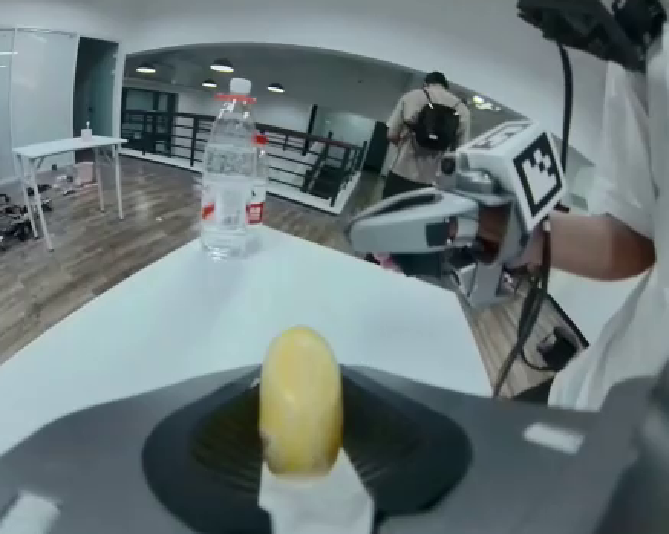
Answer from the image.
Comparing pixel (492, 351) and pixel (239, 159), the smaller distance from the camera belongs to pixel (239, 159).
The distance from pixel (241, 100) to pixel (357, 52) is 3.08 metres.
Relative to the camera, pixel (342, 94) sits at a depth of 4.59 metres.
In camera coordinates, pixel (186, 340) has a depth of 0.24 metres.
